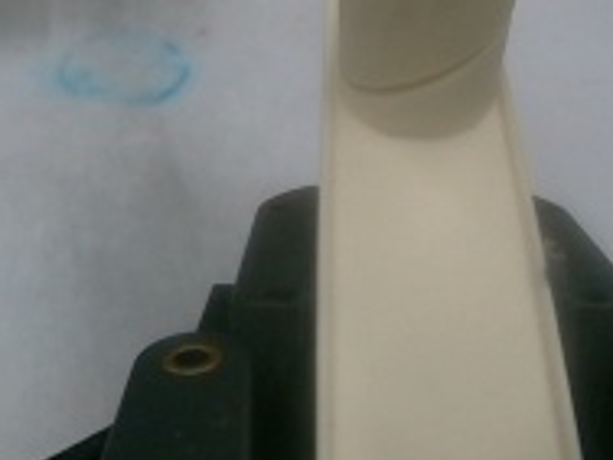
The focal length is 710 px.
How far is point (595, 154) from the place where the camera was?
25.6 cm

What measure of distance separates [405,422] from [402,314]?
0.013 metres

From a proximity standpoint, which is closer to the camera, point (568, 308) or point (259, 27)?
point (568, 308)

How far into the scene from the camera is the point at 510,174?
0.093 meters

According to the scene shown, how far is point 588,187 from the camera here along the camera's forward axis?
0.804 ft

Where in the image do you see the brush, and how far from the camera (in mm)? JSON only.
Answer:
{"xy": [441, 376], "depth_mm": 76}

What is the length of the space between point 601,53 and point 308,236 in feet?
0.823

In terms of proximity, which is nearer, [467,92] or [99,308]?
[467,92]

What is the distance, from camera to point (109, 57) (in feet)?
0.905

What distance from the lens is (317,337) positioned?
0.262ft

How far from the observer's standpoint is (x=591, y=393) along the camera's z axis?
7.7cm

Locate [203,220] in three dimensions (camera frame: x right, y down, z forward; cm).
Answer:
(-3.2, -0.3, 22.7)

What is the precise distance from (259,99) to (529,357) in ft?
0.665

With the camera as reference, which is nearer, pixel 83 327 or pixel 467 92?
pixel 467 92

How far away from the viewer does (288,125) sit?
0.843 ft

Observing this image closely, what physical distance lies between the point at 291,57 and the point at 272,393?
0.220m

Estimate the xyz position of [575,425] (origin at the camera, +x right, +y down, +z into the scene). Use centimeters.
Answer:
(2.8, 2.0, 7.2)

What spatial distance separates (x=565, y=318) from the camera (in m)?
0.079
